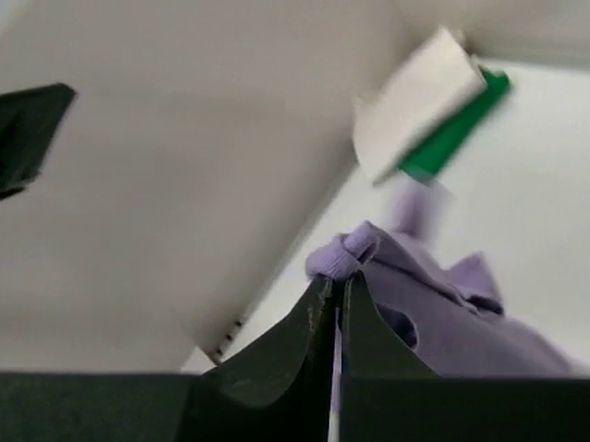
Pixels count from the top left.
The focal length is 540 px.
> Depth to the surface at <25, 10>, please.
0.694m
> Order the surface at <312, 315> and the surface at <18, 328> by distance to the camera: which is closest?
the surface at <312, 315>
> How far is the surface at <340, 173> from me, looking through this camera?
1.018m
